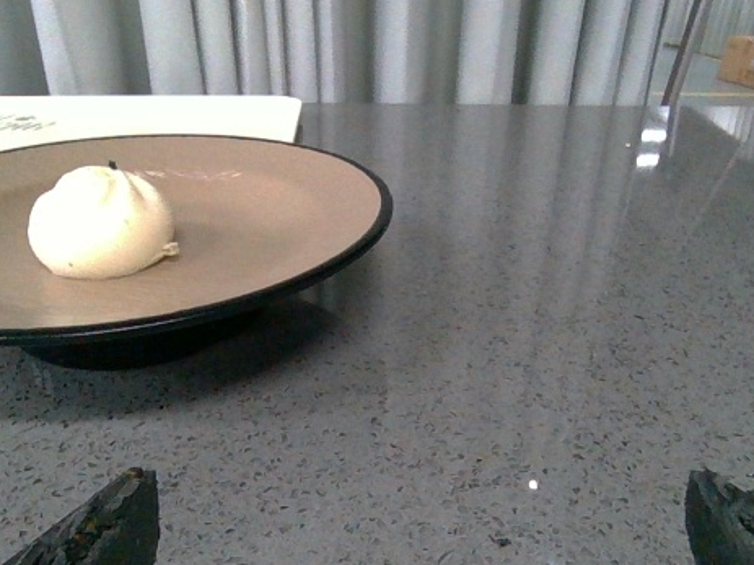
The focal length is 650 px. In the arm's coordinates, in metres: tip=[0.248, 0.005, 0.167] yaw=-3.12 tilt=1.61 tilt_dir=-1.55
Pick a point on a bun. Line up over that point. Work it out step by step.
Bun: at (103, 222)
Spot straight below the gripper: below the image
Offset right in the image: about -0.106 m
Offset up in the image: about 0.162 m
Image right, in the arm's axes = (cos(yaw), sin(yaw)) = (cos(-3.12), sin(-3.12)) = (-1.000, -0.022)
Image up, in the arm's axes = (-sin(yaw), cos(yaw)) = (0.022, -1.000)
Move = offset right * image right + offset up * image up = -0.106 * (-1.000, -0.022) + 0.162 * (0.022, -1.000) = (0.110, -0.160) m
Goal = tip + move = (0.248, 0.005) + (0.110, -0.160) = (0.358, -0.155) m
Distance to move = sqrt(0.110^2 + (-0.160)^2) = 0.194 m
Lined up before the move (within 0.02 m)? 0.194 >= 0.02, so no
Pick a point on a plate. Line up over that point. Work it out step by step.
Plate: at (292, 207)
Spot straight below the gripper: below the image
Offset right in the image: about -0.040 m
Offset up in the image: about 0.231 m
Image right, in the arm's axes = (cos(yaw), sin(yaw)) = (cos(-3.12), sin(-3.12)) = (-1.000, -0.022)
Image up, in the arm's axes = (-sin(yaw), cos(yaw)) = (0.022, -1.000)
Move = offset right * image right + offset up * image up = -0.040 * (-1.000, -0.022) + 0.231 * (0.022, -1.000) = (0.045, -0.230) m
Goal = tip + move = (0.248, 0.005) + (0.045, -0.230) = (0.293, -0.225) m
Distance to move = sqrt(0.045^2 + (-0.230)^2) = 0.234 m
Lined up before the move (within 0.02 m)? 0.234 >= 0.02, so no
